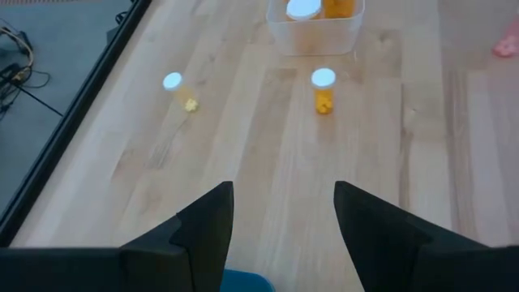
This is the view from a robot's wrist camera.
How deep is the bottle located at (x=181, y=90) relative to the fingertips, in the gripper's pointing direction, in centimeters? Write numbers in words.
Twenty-six centimetres

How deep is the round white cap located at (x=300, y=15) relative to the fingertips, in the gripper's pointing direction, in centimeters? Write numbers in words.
Twenty-eight centimetres

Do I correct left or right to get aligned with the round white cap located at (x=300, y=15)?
Right

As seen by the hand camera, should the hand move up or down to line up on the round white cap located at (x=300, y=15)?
Up

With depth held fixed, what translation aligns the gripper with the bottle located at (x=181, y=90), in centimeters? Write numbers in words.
Left twelve centimetres / up one centimetre

